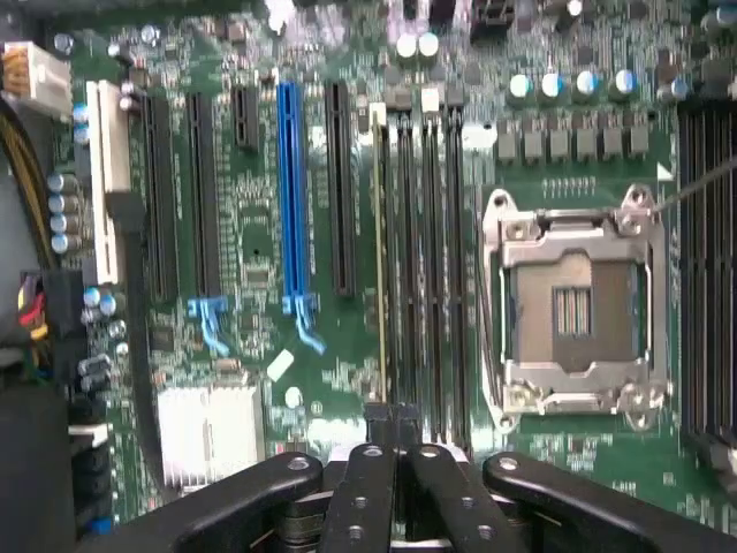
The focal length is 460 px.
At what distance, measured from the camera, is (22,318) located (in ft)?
0.537

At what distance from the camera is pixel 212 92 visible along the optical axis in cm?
20.3

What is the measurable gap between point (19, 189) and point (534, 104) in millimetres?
230

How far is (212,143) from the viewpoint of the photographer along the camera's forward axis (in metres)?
0.203

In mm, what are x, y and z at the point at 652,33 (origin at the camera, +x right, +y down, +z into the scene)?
(117, -102, 185)

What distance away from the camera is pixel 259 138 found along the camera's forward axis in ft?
0.661

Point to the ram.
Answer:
(379, 254)

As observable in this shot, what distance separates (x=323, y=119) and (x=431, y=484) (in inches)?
6.21

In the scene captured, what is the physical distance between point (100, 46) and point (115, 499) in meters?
0.213

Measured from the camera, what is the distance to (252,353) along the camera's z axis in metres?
0.206

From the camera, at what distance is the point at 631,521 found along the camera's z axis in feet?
0.262

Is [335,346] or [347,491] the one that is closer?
[347,491]

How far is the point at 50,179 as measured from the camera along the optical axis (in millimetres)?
203

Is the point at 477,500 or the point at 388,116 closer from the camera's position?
the point at 477,500

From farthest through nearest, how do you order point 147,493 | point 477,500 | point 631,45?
point 147,493, point 631,45, point 477,500

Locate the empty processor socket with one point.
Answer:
(574, 305)

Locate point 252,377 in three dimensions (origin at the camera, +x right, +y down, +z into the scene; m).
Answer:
(-0.052, 0.043, 0.206)

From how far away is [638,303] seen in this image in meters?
0.187

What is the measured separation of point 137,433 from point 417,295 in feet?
0.484
